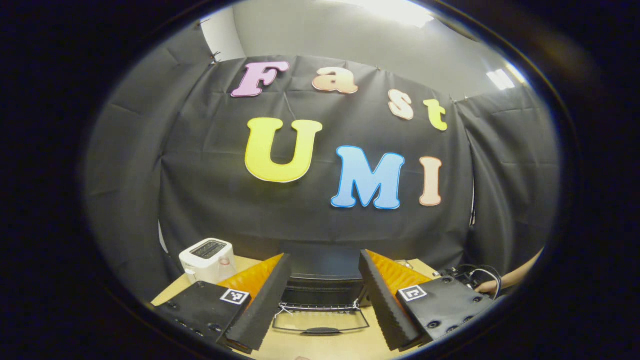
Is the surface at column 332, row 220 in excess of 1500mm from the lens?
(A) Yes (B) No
B
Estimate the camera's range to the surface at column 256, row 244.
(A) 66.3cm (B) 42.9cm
A
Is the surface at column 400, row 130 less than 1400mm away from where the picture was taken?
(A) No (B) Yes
B
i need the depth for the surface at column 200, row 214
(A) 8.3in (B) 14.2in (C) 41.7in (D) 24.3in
D
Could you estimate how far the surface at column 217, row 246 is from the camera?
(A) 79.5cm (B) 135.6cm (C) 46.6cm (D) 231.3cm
C
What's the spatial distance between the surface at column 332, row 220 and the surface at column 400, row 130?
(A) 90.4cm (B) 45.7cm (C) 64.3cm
C
